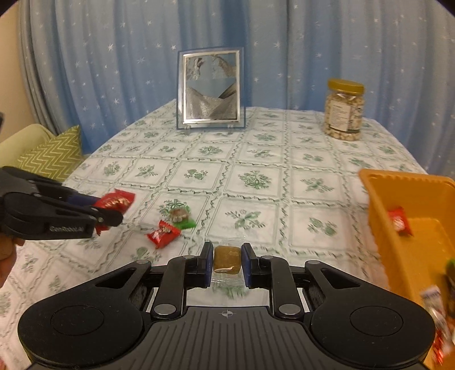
Can I get the width of the small red candy, in cm? Write numbers in words. Answer: three centimetres
Depth-wise, which is further back, the green-wrapped snack or the red packet? Answer: the green-wrapped snack
